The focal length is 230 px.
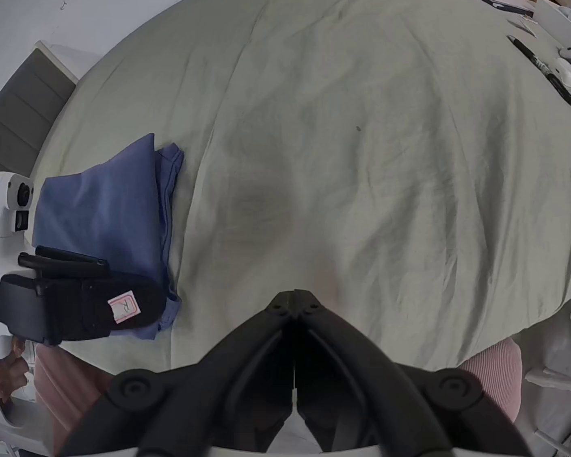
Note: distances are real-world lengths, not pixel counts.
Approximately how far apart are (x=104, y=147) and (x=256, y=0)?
1.347 ft

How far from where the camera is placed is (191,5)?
17.61 inches

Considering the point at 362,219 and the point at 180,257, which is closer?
the point at 362,219

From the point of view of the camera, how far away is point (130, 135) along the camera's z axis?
0.262 meters

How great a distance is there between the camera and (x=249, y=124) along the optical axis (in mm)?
195

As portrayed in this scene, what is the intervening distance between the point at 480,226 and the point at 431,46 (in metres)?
0.210

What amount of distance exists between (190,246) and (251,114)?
132 millimetres

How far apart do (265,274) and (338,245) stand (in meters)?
0.052

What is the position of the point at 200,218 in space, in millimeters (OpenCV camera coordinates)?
(-70, -7, 181)

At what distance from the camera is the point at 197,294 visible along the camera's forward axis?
16.4cm

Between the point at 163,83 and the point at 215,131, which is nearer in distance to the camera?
the point at 215,131

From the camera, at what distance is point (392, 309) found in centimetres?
12.5

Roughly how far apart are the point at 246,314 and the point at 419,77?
25.1cm

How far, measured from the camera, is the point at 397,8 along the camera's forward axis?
199 millimetres

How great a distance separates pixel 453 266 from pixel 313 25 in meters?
0.318

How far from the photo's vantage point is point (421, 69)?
16.2 cm

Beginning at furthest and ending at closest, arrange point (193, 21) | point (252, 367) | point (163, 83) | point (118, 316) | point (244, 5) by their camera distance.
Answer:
point (193, 21)
point (244, 5)
point (163, 83)
point (118, 316)
point (252, 367)

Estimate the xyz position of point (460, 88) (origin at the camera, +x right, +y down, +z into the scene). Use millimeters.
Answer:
(164, -125, 145)

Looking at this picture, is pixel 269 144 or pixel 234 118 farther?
pixel 234 118

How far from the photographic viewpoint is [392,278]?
130mm

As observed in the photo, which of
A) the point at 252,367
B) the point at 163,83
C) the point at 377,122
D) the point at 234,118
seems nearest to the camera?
the point at 252,367

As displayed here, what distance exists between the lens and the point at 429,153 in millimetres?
142

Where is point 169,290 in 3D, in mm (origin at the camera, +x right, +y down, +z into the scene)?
(-93, 52, 170)
